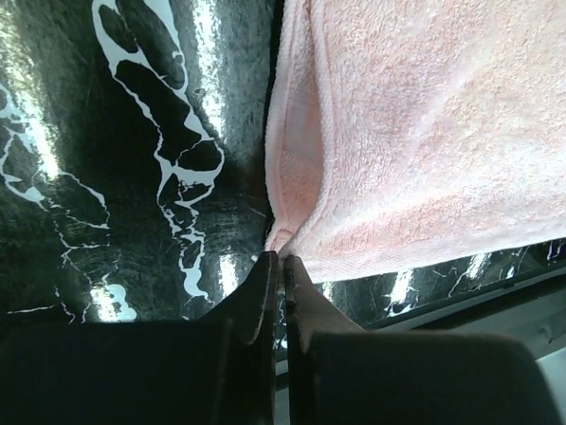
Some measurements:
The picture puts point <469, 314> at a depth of 302 millimetres.
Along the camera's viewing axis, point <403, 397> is 30 millimetres out.
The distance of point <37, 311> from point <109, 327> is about 150 millimetres.
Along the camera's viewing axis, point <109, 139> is 129 millimetres out.
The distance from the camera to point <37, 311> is 153 millimetres.
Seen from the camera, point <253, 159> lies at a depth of 154 millimetres.
